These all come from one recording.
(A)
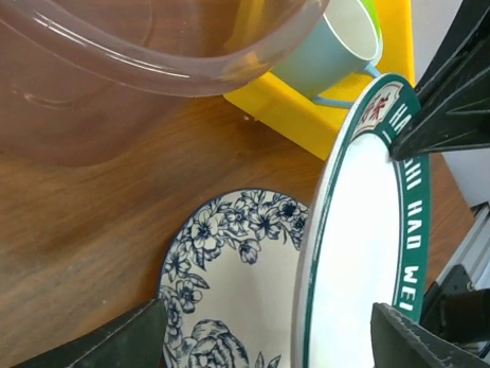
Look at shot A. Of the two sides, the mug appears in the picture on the right.
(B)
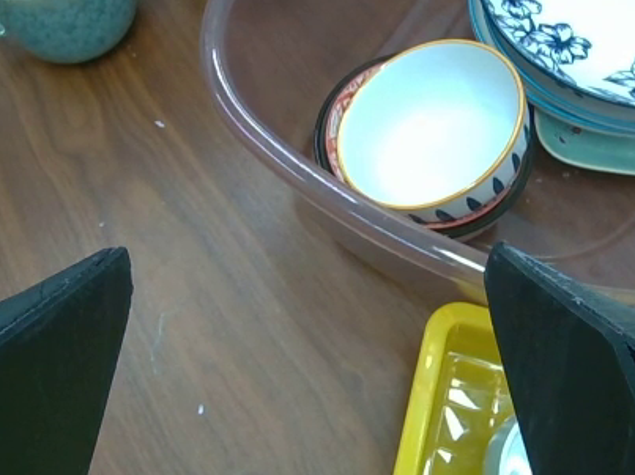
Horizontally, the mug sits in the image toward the left.
